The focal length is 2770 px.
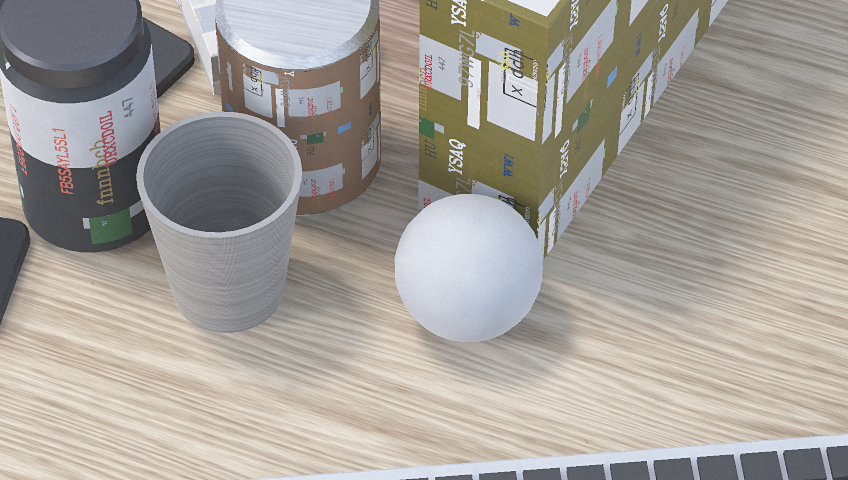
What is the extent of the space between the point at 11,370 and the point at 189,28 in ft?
0.714

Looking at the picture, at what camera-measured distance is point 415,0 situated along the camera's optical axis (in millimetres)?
1393

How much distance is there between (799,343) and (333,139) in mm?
232

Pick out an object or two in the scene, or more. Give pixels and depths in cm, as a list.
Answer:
- can (309, 86): 123.0 cm
- cup (222, 195): 126.6 cm

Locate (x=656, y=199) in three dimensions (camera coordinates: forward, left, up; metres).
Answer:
(1.312, -0.110, 0.019)

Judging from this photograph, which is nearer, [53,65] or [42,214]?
[53,65]

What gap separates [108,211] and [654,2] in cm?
26.9

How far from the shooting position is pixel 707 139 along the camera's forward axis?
1336 millimetres

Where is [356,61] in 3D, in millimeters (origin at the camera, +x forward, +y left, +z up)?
(1233, 30, 80)

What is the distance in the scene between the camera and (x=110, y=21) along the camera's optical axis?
1205 mm

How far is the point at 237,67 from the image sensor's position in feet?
4.053

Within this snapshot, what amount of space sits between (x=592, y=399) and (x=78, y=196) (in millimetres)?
249

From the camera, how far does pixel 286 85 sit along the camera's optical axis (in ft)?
4.031

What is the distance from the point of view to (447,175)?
1.266m

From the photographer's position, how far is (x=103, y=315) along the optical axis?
1.267 m

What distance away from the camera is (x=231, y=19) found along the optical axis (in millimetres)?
1233

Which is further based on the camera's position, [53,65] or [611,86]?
[611,86]
